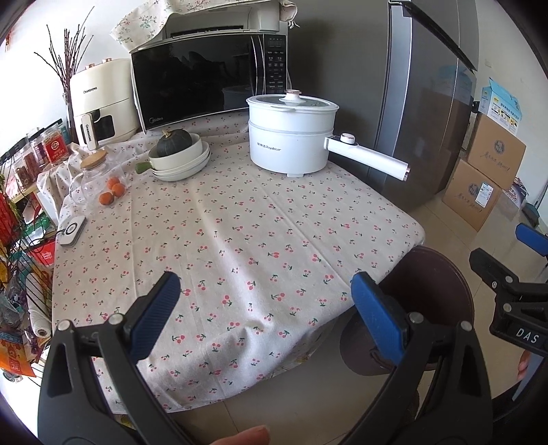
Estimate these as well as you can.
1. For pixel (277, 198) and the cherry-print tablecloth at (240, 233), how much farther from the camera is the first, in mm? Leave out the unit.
82
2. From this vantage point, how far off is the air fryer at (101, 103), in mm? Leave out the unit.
424
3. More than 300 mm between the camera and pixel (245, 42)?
yep
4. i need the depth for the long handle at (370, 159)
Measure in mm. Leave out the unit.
413
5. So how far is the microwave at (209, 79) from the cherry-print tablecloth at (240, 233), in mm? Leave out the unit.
440
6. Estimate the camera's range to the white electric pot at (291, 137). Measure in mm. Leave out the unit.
440
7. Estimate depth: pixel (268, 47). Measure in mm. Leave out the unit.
466
